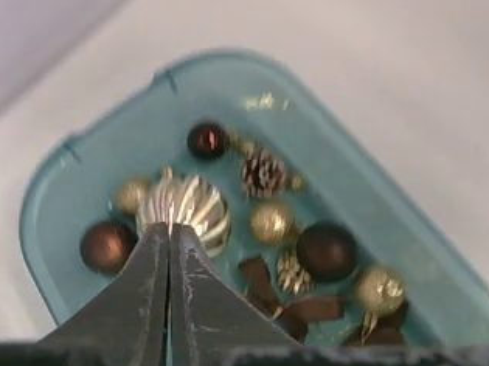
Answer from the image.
(1) Can I get the width of the gold ball at x=270, y=220? (Unit: cm) Just the number.
Solution: 3.4
(2) what's the real distance the teal tray at x=236, y=89 to the small gold ornament at x=381, y=292
(Unit: cm) Just the number.
Solution: 19.4
(3) Report the depth value at the small gold ornament at x=381, y=292. (Unit: cm) Just the number.
Solution: 44.4
(4) For this image, determine the depth of the brown ball at x=107, y=244. (Unit: cm) Just the number.
Solution: 49.5
